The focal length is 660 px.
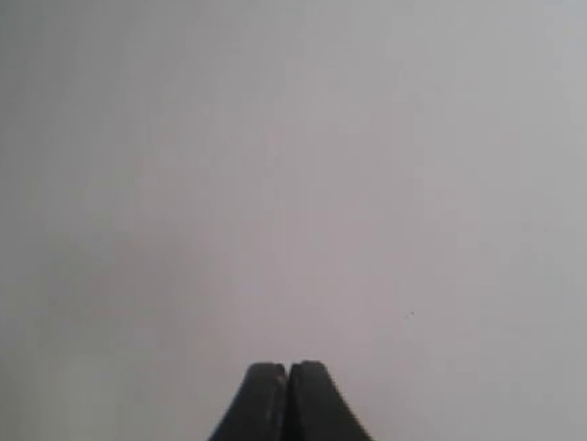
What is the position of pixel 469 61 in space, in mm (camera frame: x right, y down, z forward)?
(97, -87, 368)

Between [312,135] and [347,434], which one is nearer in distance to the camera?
[347,434]

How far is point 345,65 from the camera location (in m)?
0.374

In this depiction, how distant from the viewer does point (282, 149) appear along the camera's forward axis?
1.216ft

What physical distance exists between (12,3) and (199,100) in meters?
0.128

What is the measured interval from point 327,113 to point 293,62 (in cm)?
3.7

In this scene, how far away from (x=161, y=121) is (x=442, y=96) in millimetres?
158

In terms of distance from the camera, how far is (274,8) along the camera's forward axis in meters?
0.384

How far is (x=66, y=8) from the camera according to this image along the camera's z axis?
39.1 centimetres

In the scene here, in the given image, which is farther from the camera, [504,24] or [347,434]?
[504,24]

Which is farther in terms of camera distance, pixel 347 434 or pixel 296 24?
pixel 296 24

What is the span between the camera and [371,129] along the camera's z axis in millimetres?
368

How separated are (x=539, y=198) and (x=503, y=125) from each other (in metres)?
0.044

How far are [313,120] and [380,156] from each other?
0.043 metres

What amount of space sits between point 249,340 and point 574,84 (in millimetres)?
223

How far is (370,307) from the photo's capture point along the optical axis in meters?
0.356

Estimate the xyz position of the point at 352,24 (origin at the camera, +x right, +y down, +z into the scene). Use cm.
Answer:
(3.3, -11.0, 37.7)

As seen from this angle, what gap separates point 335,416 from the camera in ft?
0.310

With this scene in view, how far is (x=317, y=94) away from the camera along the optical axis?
0.375 meters

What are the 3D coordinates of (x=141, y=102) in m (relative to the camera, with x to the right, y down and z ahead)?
(-0.087, -0.067, 0.380)

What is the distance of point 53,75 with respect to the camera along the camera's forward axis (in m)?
0.386
